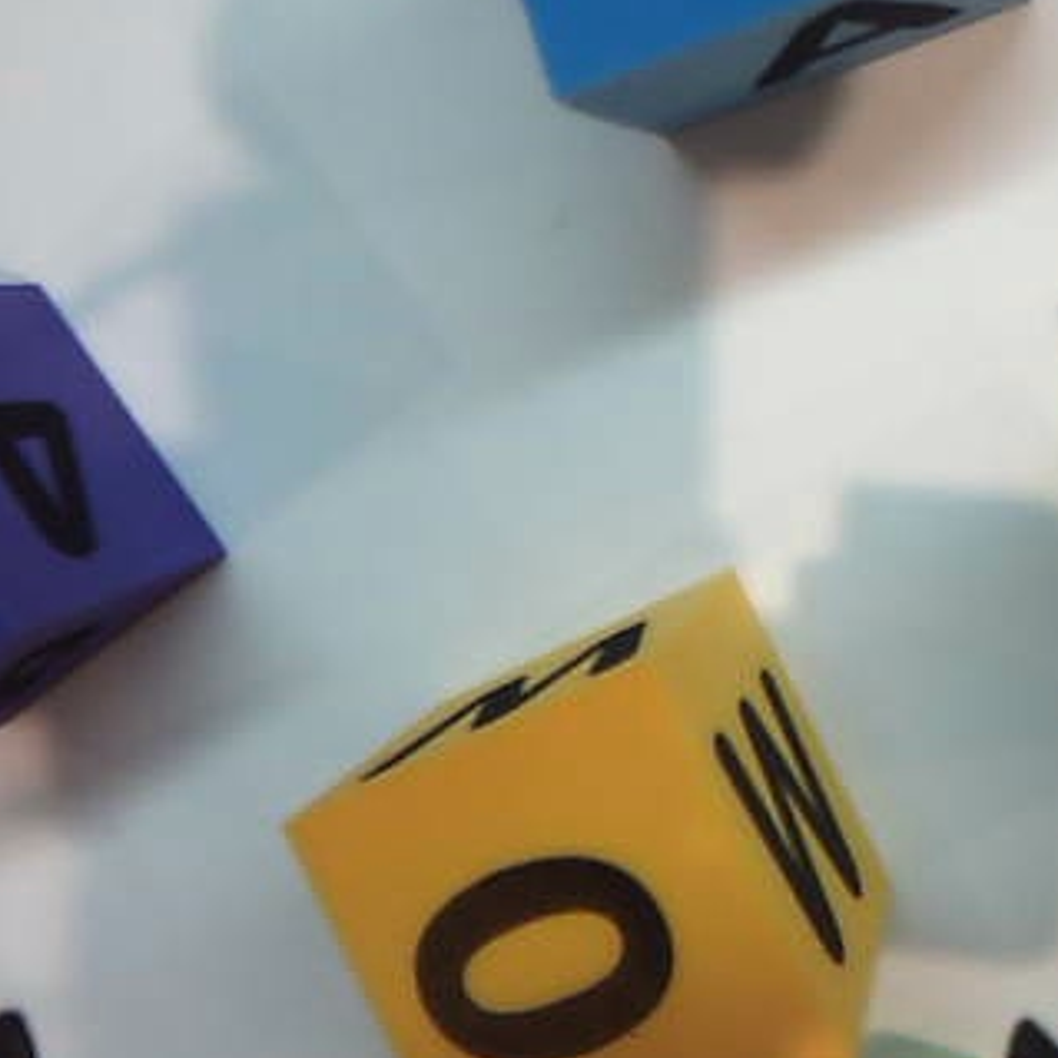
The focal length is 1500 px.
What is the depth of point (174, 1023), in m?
0.242
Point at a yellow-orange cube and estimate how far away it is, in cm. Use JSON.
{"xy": [605, 890], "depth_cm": 16.7}
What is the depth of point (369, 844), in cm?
17.2
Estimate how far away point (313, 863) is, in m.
0.174
